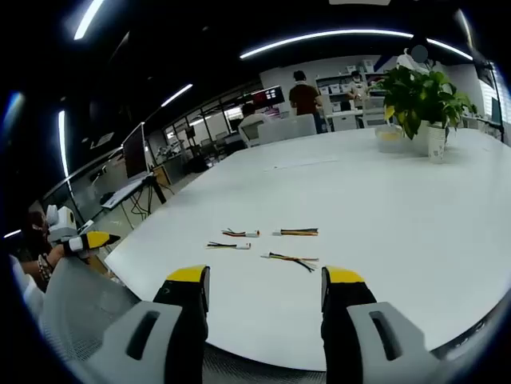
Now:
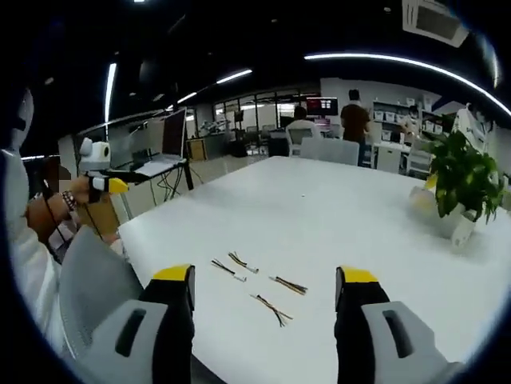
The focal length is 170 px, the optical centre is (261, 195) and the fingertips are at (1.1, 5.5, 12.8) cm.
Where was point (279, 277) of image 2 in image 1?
[284, 229]
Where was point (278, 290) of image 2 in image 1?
[287, 240]
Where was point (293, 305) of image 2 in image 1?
[310, 247]
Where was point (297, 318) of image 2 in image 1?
[321, 257]
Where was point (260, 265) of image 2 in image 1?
[258, 227]
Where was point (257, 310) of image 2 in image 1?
[274, 266]
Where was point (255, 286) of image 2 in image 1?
[262, 247]
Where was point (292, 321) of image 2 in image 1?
[318, 261]
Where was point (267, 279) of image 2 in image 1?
[272, 236]
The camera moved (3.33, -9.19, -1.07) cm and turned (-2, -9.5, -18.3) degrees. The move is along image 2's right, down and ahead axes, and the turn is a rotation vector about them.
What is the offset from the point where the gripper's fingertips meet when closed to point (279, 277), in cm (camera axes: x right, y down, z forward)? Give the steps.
In image 1: (284, 229)
Lens distortion: too large to triangulate
Depth ≈ 31.0 cm
Right of the camera ≈ 3.7 cm
Down from the camera ≈ 16.5 cm
From the fingertips = (right, down, depth) - fingertips = (3.7, 16.5, 31.0) - (1.1, 5.5, 12.8) = (2.6, 11.0, 18.2) cm
Would the fingertips close on that exact spot? no
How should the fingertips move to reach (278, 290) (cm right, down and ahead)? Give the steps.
In image 1: (287, 240)
Lens distortion: too large to triangulate
Depth ≈ 28.3 cm
Right of the camera ≈ 3.2 cm
Down from the camera ≈ 17.9 cm
From the fingertips = (right, down, depth) - fingertips = (3.2, 17.9, 28.3) - (1.1, 5.5, 12.8) = (2.1, 12.4, 15.5) cm
Would the fingertips close on that exact spot? no
